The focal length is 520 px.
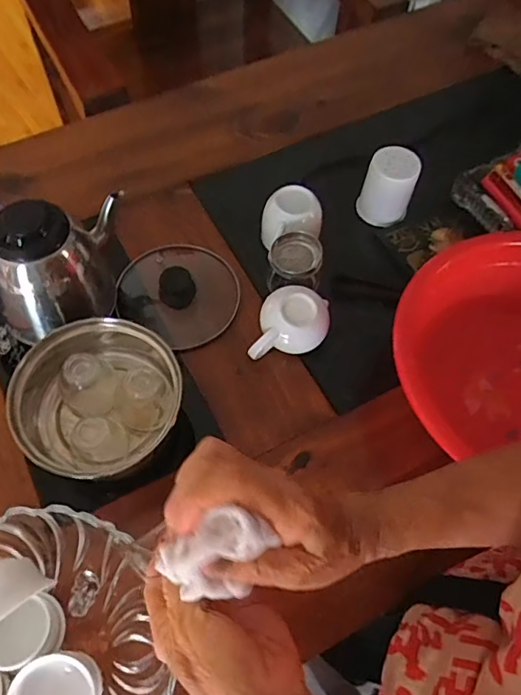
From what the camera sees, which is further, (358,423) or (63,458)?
(358,423)

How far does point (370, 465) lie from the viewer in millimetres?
551

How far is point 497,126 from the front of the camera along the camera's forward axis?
869 millimetres

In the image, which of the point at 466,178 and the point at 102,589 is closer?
the point at 102,589

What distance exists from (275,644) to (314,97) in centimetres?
77.4

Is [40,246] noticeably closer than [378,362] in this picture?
Yes

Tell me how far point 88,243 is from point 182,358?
0.539 feet

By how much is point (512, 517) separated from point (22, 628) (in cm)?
38.1

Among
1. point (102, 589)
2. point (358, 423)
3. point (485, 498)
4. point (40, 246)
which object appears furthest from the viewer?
point (358, 423)

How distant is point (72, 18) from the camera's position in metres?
1.019

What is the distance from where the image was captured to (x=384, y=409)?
1.900 ft

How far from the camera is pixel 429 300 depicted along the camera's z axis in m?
0.563

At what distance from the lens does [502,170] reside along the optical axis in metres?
0.703

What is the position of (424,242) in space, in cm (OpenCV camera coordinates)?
(21.6, -13.7, 70.3)

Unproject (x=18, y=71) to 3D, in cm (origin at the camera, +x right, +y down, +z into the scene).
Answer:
(-66.4, -75.3, 142.8)

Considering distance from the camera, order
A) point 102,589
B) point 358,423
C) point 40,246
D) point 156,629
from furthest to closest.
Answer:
point 358,423
point 40,246
point 102,589
point 156,629

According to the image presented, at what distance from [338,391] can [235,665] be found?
0.363 m

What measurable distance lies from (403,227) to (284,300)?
0.775 feet

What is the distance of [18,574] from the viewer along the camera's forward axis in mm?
405

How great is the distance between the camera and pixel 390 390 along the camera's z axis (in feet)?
1.928

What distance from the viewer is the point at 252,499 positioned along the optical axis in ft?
0.855

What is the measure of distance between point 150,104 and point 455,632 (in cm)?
72.4

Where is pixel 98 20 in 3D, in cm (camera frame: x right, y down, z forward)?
(-45.3, -91.0, 147.2)
